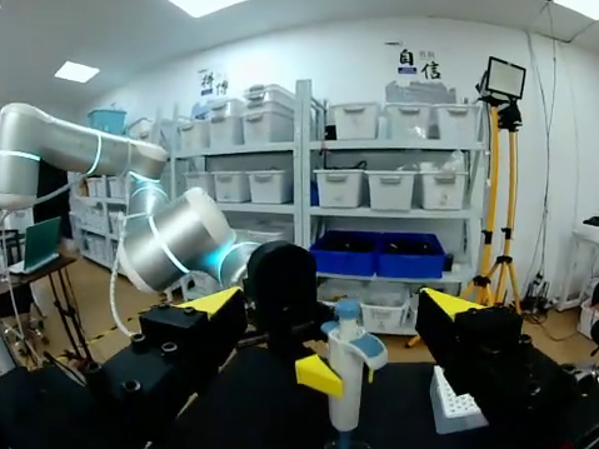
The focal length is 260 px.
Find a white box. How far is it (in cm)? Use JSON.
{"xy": [340, 186], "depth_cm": 157.8}
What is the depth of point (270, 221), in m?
2.203
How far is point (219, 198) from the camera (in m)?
1.920
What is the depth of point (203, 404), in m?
0.332
